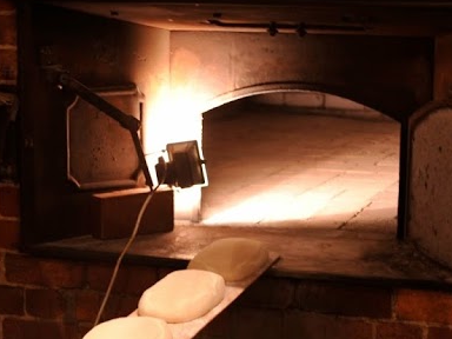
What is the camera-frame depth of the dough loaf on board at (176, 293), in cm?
240.2
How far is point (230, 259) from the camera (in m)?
2.635
